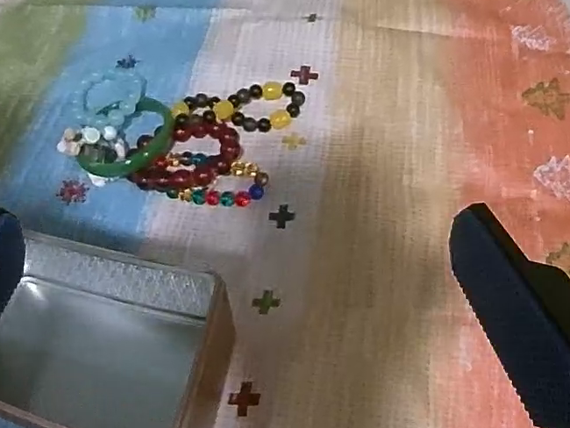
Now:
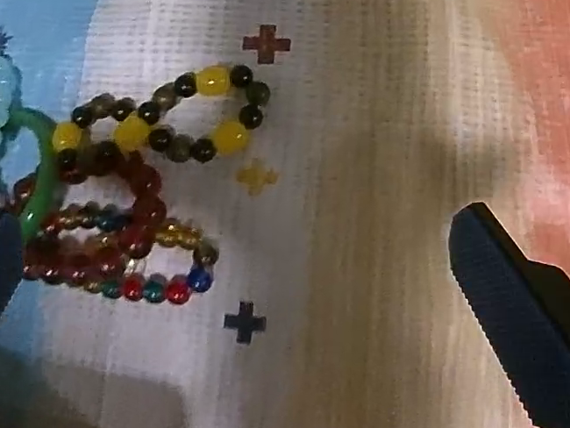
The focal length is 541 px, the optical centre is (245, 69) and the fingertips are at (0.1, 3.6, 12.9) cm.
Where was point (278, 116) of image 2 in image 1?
[308, 112]
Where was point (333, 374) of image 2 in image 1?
[334, 247]
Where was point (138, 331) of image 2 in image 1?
[213, 221]
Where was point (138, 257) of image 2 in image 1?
[218, 181]
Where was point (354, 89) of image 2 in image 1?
[353, 102]
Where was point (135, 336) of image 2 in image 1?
[210, 223]
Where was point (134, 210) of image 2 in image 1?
[219, 155]
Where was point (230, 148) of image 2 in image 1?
[279, 125]
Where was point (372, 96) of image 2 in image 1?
[363, 106]
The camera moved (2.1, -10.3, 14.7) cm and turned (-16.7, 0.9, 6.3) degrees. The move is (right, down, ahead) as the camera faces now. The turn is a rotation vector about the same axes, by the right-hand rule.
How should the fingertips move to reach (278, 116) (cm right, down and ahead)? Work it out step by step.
In image 1: (308, 112)
Lens distortion: small
Corrected for the turn = (308, 112) rotated by (16.7, -0.9, -6.3) degrees = (296, -54)
Parallax in y = -54 - 116 = -170 px
Pixels from centre = -54 - 69 = -123 px
Depth = (focal length × move down - pixels from centre × move ahead) / parallax = (541 × (-10.3) - (-123) × 14.7) / (-170) = (-5572.3 - (-1808.1)) / (-170) = -3764.2 / (-170) = 22.1 cm
Right of the camera = (x - centre x) × depth / focal length = (278 - 245) × 22.1 / 541 = 1.3 cm
Down from the camera = (y - centre y) × depth / focal length = (116 - 69) × 22.1 / 541 = 1.9 cm
Offset = (right, down, depth) - fingertips = (1.3, 1.9, 22.1) - (0.1, 3.6, 12.9) = (1.2, -1.7, 9.2) cm
Between the fingers? no
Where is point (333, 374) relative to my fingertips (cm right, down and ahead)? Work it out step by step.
In image 1: (334, 247)
Lens distortion: too large to triangulate
Depth by eye ≈ 17.1 cm
Right of the camera ≈ 3.2 cm
Down from the camera ≈ 11.0 cm
Offset = (right, down, depth) - fingertips = (3.2, 11.0, 17.1) - (0.1, 3.6, 12.9) = (3.1, 7.4, 4.2) cm
Between the fingers? no
